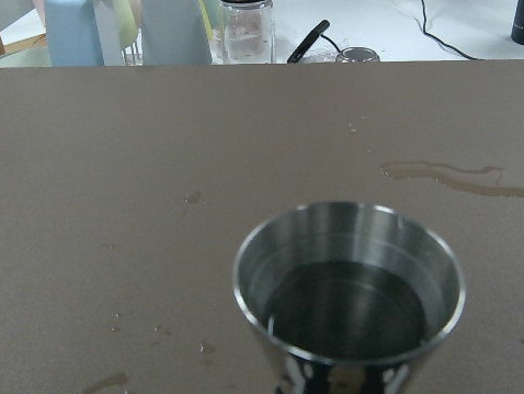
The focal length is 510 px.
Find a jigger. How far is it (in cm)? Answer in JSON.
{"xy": [350, 291], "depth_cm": 19.5}
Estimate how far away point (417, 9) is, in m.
0.976
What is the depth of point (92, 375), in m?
0.213
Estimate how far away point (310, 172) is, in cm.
33.7
